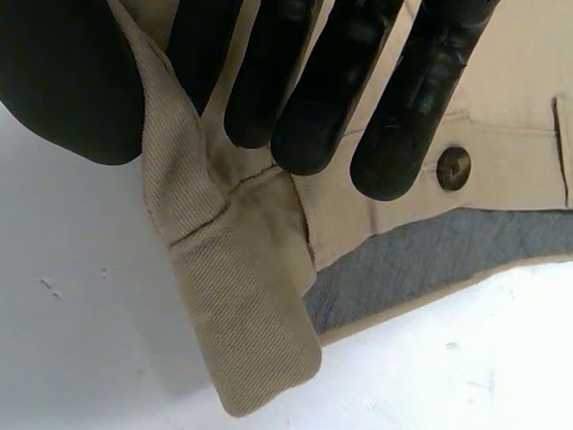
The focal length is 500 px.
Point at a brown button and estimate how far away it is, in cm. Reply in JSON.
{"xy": [452, 167], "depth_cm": 20.9}
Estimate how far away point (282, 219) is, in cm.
17.0
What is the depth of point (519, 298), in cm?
23.2
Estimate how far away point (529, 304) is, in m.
0.234
